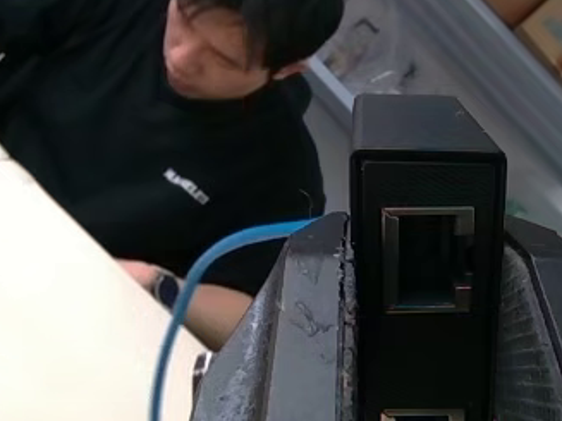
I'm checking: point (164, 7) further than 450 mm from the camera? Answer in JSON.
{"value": true}
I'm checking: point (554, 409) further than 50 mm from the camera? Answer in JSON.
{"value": true}
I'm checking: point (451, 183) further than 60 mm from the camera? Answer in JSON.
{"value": true}
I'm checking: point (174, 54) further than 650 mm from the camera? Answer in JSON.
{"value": true}
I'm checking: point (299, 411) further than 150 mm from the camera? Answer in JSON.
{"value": false}
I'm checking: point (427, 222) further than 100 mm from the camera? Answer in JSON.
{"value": false}
